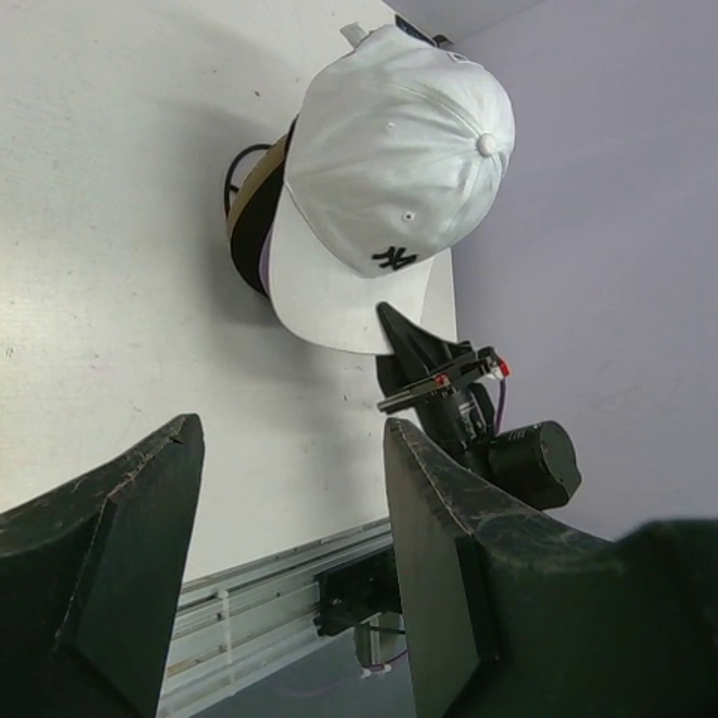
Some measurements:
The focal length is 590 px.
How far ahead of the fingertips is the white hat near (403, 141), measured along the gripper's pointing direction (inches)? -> Around 12.3 in to go.
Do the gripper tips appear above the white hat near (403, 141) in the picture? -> No.
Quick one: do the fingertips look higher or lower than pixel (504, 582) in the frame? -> The fingertips are higher in the frame.
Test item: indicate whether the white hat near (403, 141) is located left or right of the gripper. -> right
